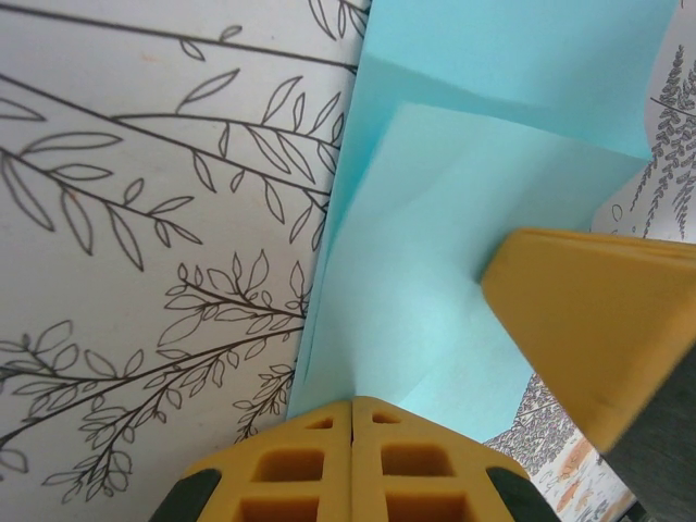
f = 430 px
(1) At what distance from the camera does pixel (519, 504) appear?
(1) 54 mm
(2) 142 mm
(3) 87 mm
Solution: (1) 54 mm
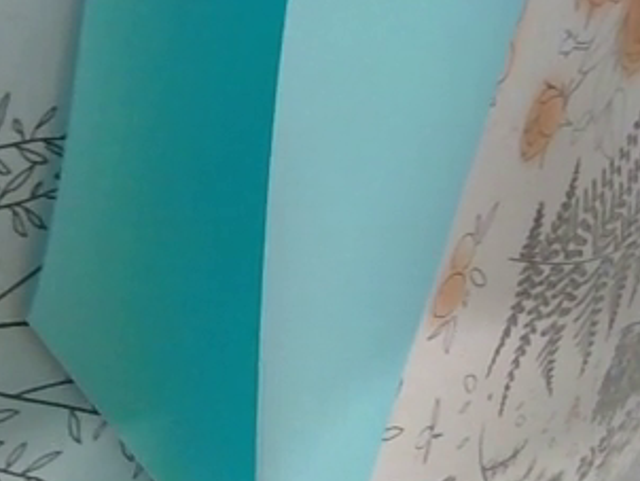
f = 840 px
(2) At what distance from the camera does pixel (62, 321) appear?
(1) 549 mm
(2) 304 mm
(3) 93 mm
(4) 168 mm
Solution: (3) 93 mm
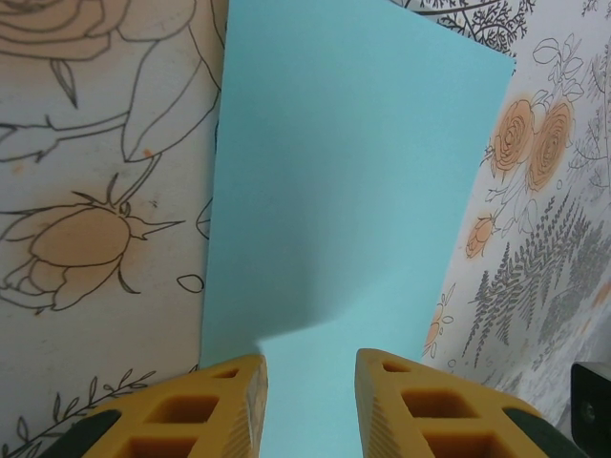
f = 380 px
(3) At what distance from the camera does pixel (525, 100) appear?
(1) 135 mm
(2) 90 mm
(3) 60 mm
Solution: (1) 135 mm
